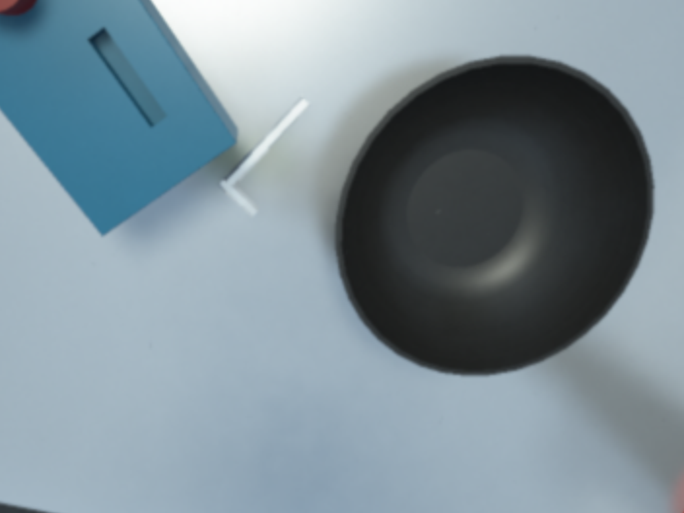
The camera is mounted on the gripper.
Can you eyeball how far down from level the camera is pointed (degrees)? 72
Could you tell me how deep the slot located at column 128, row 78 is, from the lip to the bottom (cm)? 1.1
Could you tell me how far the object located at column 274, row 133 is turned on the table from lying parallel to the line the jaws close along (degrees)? 46
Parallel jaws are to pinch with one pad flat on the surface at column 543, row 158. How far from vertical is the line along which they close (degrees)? 38
